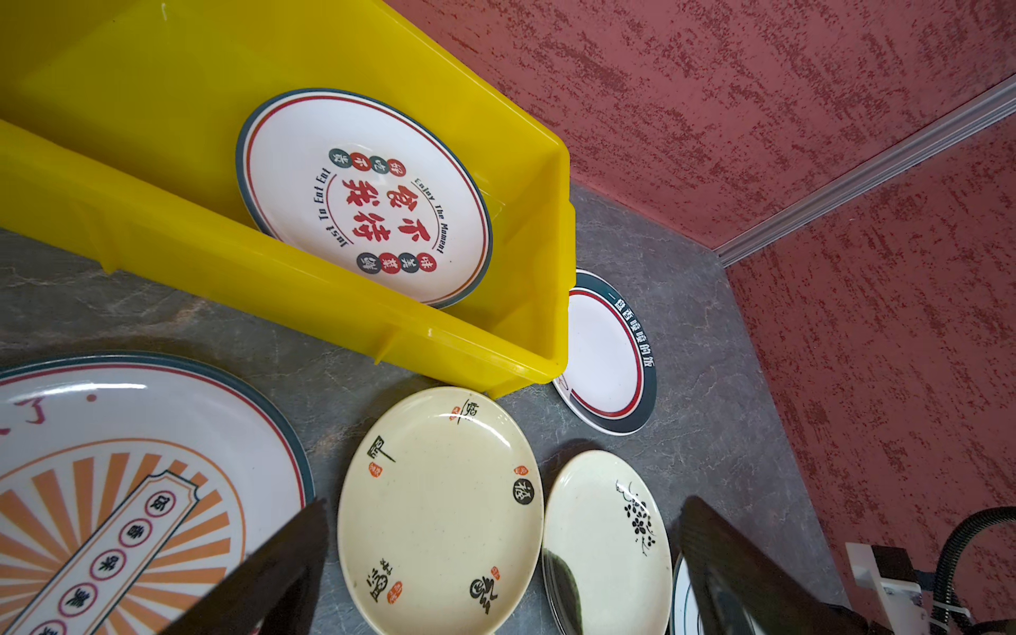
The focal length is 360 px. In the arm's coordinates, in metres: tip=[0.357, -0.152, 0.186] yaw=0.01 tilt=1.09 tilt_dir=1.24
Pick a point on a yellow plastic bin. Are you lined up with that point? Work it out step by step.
Yellow plastic bin: at (132, 84)
Spot straight below the gripper: (352, 532)
Offset right in the picture ≈ -0.196 m
Offset up in the picture ≈ 0.252 m
Picture right, in the arm's axes = (cos(yaw), sin(yaw)) = (cos(0.01), sin(0.01)) = (1.000, 0.010)
Picture up, in the arm's axes = (-sin(yaw), cos(yaw)) = (-0.010, 1.000)
Move = offset right × picture right + offset up × picture up = -0.196 × (1.000, 0.010) + 0.252 × (-0.010, 1.000) = (-0.199, 0.250) m
New position = tip + move = (0.357, -0.152) + (-0.199, 0.250) = (0.158, 0.098) m
Distance to move = √((-0.199)² + 0.250²) = 0.320 m
Lined up (within 0.02 m)? 0.320 ≥ 0.02, so no
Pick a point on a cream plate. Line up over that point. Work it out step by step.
Cream plate: at (442, 490)
Spot straight below the gripper: (352, 532)
Offset right in the picture ≈ 0.060 m
Offset up in the picture ≈ 0.025 m
Picture right, in the arm's axes = (cos(yaw), sin(yaw)) = (cos(0.01), sin(0.01)) = (1.000, 0.010)
Picture up, in the arm's axes = (-sin(yaw), cos(yaw)) = (-0.010, 1.000)
Move = offset right × picture right + offset up × picture up = 0.060 × (1.000, 0.010) + 0.025 × (-0.010, 1.000) = (0.060, 0.026) m
New position = tip + move = (0.357, -0.152) + (0.060, 0.026) = (0.417, -0.126) m
Distance to move = √(0.060² + 0.026²) = 0.065 m
Lined up to begin with (within 0.02 m)? 0.065 ≥ 0.02, so no
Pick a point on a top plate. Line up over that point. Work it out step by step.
Top plate: at (354, 186)
Spot straight below the gripper: (352, 532)
Offset right in the picture ≈ -0.048 m
Offset up in the picture ≈ 0.233 m
Picture right, in the arm's axes = (cos(yaw), sin(yaw)) = (cos(0.01), sin(0.01)) = (1.000, 0.010)
Picture up, in the arm's axes = (-sin(yaw), cos(yaw)) = (-0.010, 1.000)
Move = offset right × picture right + offset up × picture up = -0.048 × (1.000, 0.010) + 0.233 × (-0.010, 1.000) = (-0.050, 0.233) m
New position = tip + move = (0.357, -0.152) + (-0.050, 0.233) = (0.307, 0.081) m
Distance to move = √((-0.050)² + 0.233²) = 0.238 m
Lined up to begin with (within 0.02 m)? 0.238 ≥ 0.02, so no
